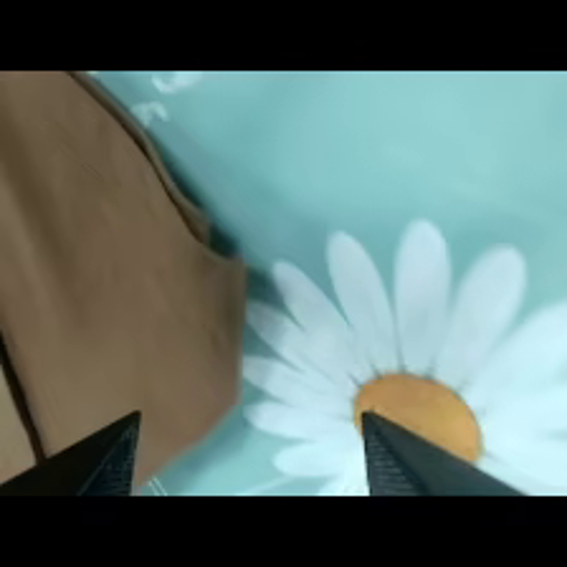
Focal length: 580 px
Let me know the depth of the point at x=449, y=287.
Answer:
16.5 cm
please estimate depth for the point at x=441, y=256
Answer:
16.2 cm
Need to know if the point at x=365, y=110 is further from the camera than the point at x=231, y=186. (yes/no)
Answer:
no
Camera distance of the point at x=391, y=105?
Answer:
14.7 cm
